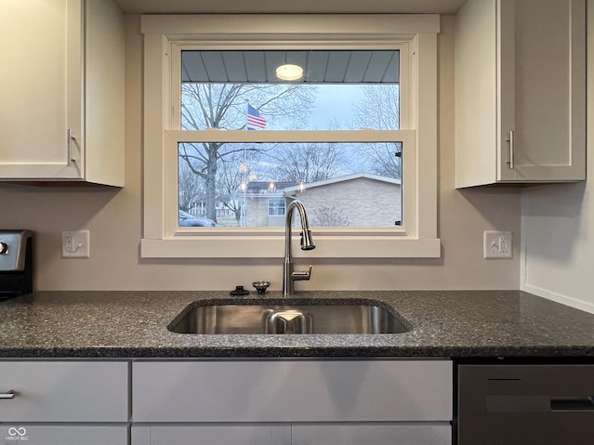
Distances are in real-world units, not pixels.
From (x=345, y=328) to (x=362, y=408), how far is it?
1.80ft

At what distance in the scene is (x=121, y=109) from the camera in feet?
5.14

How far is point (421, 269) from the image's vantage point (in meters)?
1.62

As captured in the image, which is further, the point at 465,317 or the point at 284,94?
the point at 284,94

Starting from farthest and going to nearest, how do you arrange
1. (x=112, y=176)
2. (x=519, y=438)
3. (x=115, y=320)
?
(x=112, y=176)
(x=115, y=320)
(x=519, y=438)

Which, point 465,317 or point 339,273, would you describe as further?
point 339,273

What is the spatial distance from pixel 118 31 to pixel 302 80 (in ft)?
2.61

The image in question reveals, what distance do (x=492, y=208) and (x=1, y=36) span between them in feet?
6.48

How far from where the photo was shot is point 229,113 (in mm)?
1677

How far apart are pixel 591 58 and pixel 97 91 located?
5.69 feet

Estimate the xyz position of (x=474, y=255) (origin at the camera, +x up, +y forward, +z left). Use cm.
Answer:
(-14, 162, -78)

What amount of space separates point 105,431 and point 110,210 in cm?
94

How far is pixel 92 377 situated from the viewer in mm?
942

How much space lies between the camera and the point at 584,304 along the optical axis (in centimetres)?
126

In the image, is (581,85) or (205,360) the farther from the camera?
(581,85)

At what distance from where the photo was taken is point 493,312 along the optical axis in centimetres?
126

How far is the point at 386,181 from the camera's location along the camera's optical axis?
5.49 feet

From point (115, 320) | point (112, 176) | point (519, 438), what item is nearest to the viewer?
point (519, 438)

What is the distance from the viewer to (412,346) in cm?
93

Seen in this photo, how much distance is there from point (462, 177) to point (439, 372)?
887 mm

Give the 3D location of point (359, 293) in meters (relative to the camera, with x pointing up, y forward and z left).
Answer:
(-0.30, 1.58, -0.27)

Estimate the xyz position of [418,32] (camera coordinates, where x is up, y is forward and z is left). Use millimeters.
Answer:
(818, 1595, -525)

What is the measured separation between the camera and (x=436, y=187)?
5.27 ft
